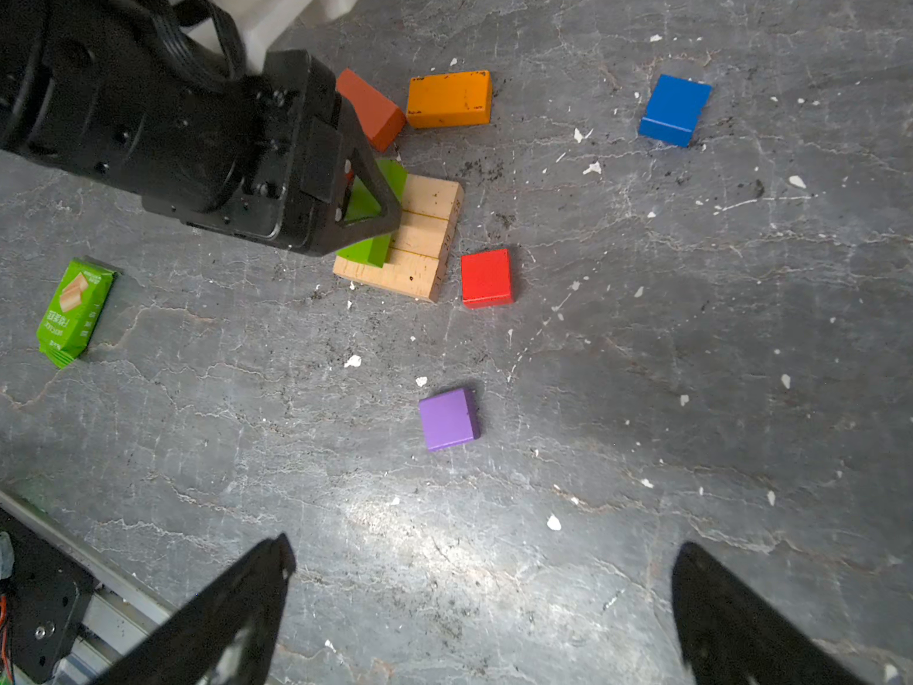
Looking at the image, the purple cube at (447, 412) is positioned relative to the red-orange block at (381, 115) in this vertical direction: down.
Considering only the image's vertical axis, the way the red cube at (486, 268) lies from the red-orange block at (381, 115) is down.
